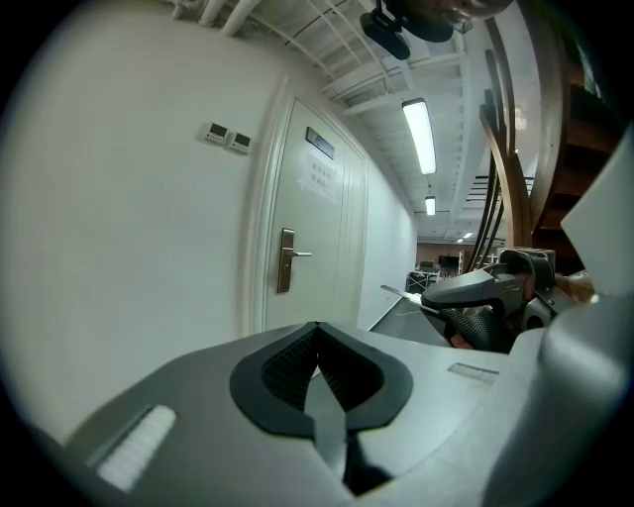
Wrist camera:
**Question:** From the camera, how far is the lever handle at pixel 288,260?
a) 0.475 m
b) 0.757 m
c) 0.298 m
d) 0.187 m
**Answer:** b

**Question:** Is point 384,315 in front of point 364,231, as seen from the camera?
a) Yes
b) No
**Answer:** b

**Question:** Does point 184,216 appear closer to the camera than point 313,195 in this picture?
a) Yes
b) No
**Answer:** a

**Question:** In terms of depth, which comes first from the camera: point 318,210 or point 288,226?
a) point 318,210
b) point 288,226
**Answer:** b

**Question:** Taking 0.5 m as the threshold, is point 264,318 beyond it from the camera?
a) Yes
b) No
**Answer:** a

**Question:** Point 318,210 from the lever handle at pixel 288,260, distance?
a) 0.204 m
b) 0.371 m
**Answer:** b

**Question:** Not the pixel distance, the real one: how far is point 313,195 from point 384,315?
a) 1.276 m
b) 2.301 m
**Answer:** b

